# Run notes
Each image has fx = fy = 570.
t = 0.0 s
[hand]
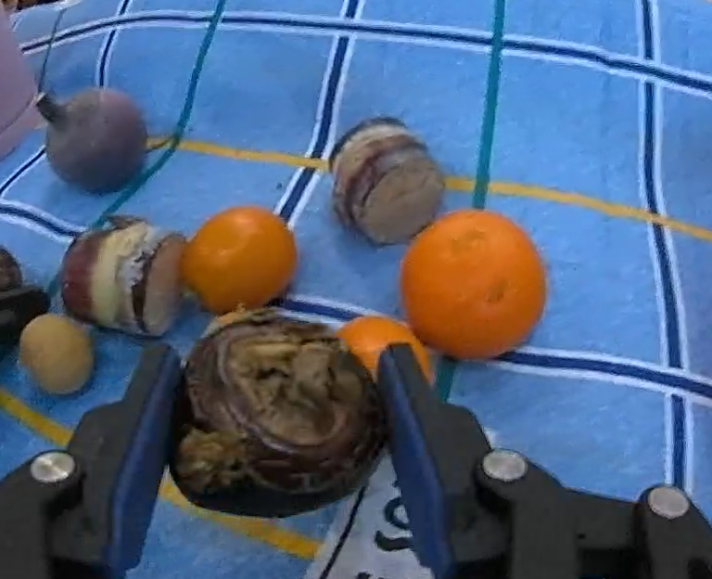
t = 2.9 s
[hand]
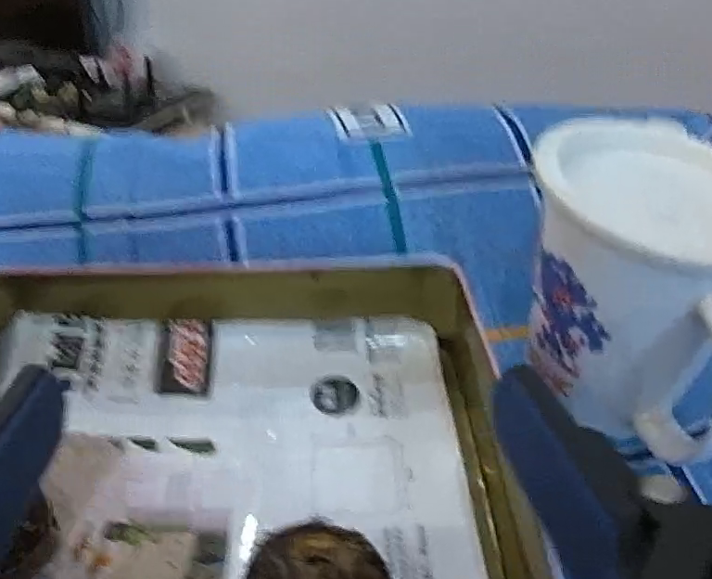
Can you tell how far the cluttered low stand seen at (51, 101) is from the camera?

138.2 cm

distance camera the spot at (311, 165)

27.0 cm

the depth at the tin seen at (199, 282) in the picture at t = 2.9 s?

22.2 cm

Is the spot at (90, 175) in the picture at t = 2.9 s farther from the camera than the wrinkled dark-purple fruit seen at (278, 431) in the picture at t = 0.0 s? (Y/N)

Y

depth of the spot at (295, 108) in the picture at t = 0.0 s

26.9 cm

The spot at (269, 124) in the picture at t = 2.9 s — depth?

28.4 cm

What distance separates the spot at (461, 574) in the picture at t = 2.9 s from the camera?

16.2 cm

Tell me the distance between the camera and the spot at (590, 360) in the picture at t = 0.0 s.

17.4 cm

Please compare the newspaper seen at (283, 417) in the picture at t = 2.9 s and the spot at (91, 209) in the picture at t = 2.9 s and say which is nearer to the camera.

the newspaper seen at (283, 417) in the picture at t = 2.9 s

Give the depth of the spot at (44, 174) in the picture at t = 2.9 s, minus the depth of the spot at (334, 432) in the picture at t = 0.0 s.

15.9 cm

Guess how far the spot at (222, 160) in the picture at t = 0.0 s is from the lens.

26.1 cm

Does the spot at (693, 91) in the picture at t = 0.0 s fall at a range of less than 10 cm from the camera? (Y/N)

N

